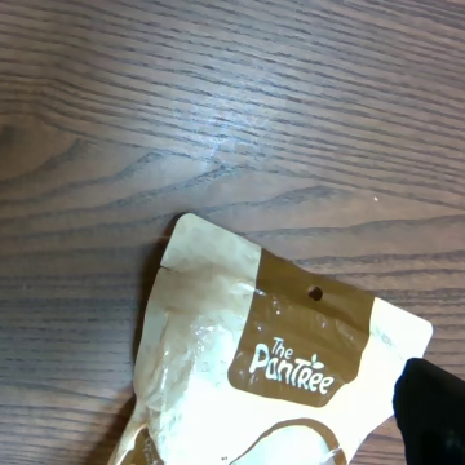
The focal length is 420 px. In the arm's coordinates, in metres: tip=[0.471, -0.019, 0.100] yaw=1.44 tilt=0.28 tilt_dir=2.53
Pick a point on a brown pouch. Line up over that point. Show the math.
Brown pouch: at (278, 349)
Spot straight below the gripper: (139, 258)
Offset right in the picture ≈ 0.061 m
Offset up in the picture ≈ -0.037 m
Picture right, in the arm's axes = (cos(yaw), sin(yaw)) = (cos(1.44), sin(1.44)) = (0.130, 0.991)
Picture up, in the arm's axes = (-sin(yaw), cos(yaw)) = (-0.991, 0.130)
Move = offset right × picture right + offset up × picture up = 0.061 × (0.130, 0.991) + (-0.037) × (-0.991, 0.130) = (0.045, 0.056) m
Goal = tip + move = (0.471, -0.019) + (0.045, 0.056) = (0.516, 0.037) m
Distance to move = √(0.045² + 0.056²) = 0.072 m
Already lined up (within 0.02 m)? 0.072 ≥ 0.02, so no
